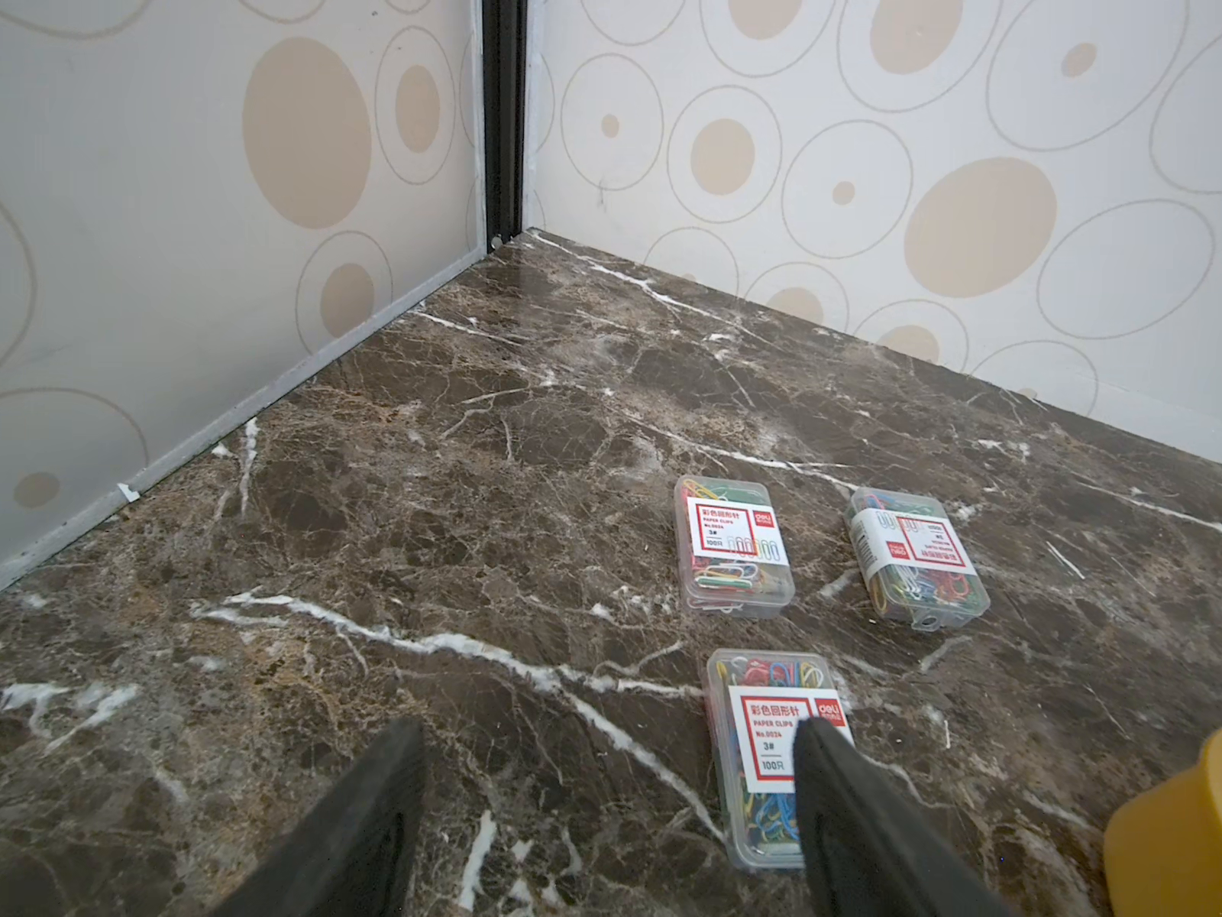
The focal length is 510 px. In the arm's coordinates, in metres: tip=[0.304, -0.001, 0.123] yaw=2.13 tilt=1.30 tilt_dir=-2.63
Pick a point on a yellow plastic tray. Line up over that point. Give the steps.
Yellow plastic tray: pixel (1178, 854)
Spot straight below the gripper: (546, 887)
Offset right in the image ~ 0.204 m
Offset up in the image ~ 0.004 m
Image right, in the arm's axes = (cos(yaw), sin(yaw)) = (cos(2.13), sin(2.13)) = (-0.531, 0.848)
Image up, in the arm's axes = (-sin(yaw), cos(yaw)) = (-0.848, -0.531)
Move = offset right * image right + offset up * image up = 0.204 * (-0.531, 0.848) + 0.004 * (-0.848, -0.531) = (-0.112, 0.171) m
Goal = tip + move = (0.304, -0.001) + (-0.112, 0.171) = (0.192, 0.170) m
Distance to move = sqrt((-0.112)**2 + 0.171**2) = 0.204 m
Lined up before moving (within 0.02 m)? 0.204 >= 0.02, so no
